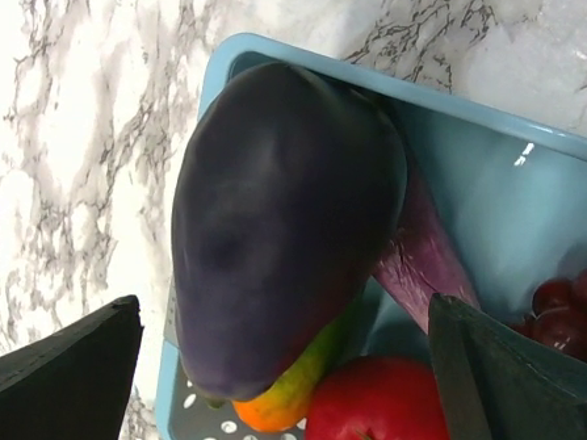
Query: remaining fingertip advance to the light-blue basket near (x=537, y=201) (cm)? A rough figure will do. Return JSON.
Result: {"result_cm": 7}
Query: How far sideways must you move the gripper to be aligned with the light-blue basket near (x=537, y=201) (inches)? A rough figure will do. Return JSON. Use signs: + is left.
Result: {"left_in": -4}
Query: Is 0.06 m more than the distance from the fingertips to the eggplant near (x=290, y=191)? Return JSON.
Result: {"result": true}
